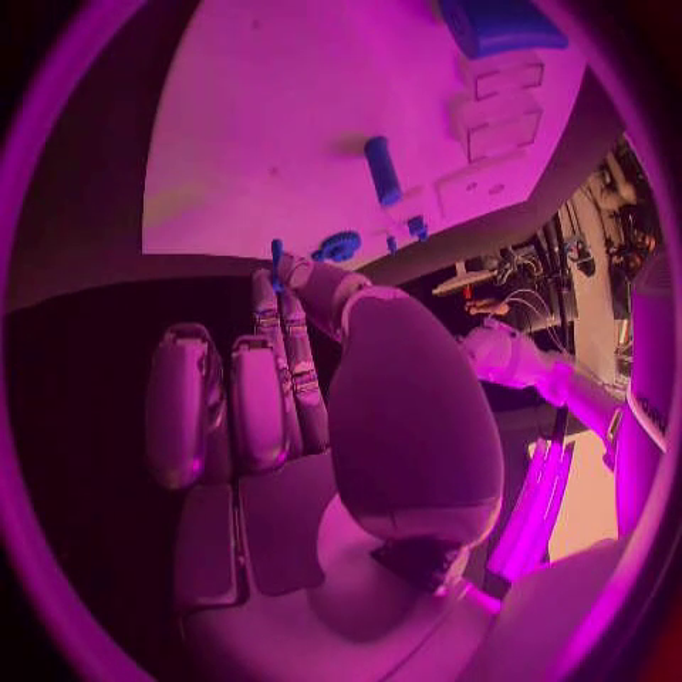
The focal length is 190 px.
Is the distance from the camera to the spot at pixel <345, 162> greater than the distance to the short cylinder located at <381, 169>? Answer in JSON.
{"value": true}
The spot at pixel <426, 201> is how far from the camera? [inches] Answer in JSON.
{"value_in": 7.8}
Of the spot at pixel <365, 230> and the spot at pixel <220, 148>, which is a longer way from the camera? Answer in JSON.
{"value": "spot at pixel <365, 230>"}
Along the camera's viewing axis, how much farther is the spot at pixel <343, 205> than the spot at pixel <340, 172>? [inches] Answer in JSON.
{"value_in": 1.8}
